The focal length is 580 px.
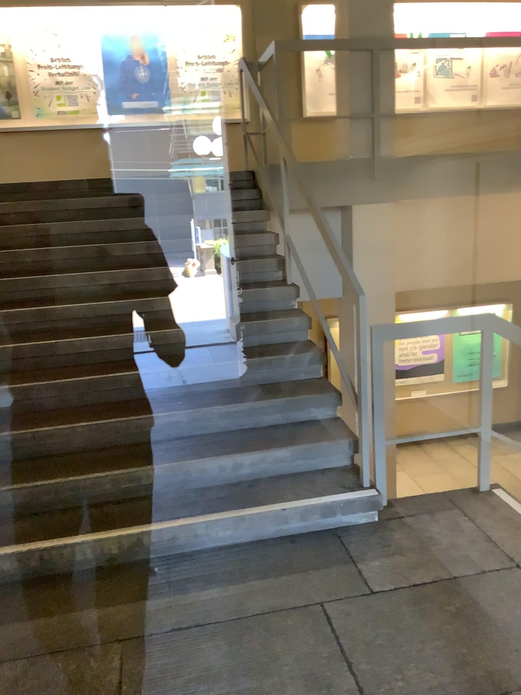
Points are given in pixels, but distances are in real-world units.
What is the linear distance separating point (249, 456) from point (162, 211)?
2.52 metres

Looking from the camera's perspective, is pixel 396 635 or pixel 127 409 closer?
pixel 127 409

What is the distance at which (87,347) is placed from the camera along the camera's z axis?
4.48ft

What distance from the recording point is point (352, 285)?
270cm

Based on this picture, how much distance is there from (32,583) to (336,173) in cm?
368

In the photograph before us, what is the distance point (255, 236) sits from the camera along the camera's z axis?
4.40m

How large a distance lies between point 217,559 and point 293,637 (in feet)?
1.90

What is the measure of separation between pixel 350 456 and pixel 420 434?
1.25 ft

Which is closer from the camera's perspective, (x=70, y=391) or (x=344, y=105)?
(x=70, y=391)

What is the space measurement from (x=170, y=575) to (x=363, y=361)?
1332 millimetres

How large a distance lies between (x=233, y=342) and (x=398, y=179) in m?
2.33

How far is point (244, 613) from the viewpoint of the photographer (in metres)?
2.23

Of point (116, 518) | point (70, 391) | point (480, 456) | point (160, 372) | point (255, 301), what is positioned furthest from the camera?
point (255, 301)

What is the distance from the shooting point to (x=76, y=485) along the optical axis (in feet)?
8.83

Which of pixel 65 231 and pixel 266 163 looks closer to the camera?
pixel 65 231

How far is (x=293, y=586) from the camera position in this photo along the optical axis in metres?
2.38

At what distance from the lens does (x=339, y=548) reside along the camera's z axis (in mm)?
2617

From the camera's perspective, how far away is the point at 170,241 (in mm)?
4441

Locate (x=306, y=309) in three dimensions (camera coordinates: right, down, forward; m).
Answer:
(0.30, -0.19, 3.62)

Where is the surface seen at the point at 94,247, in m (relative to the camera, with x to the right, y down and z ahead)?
(-0.33, -0.18, 1.14)

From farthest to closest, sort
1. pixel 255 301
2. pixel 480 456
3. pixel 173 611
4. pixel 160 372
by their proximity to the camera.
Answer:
pixel 255 301 > pixel 160 372 > pixel 480 456 > pixel 173 611

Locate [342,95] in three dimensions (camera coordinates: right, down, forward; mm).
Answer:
(671, -1988, 4672)

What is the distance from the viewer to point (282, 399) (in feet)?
10.7
